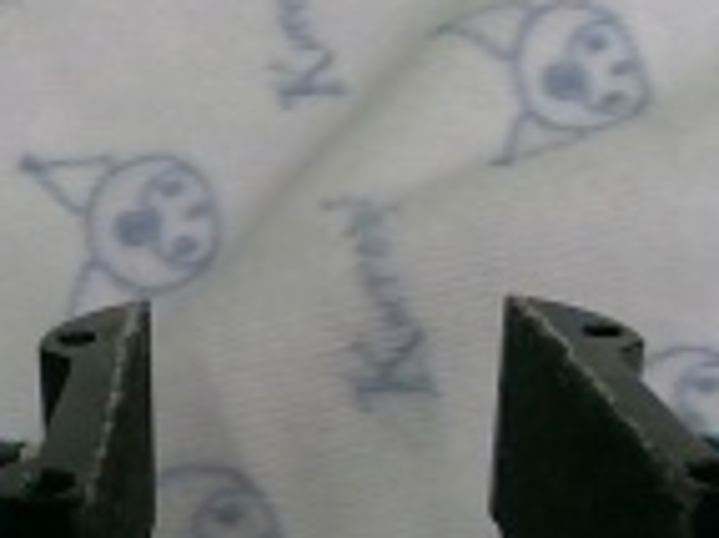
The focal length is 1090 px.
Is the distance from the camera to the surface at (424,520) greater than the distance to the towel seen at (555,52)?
No.
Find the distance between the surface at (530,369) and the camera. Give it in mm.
106 mm, roughly.
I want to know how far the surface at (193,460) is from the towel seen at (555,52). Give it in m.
That's roughly 0.09 m.
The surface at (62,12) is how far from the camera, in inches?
It's about 8 in away.
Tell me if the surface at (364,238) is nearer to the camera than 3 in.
No.
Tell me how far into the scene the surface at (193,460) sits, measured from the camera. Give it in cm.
It's about 16 cm away.
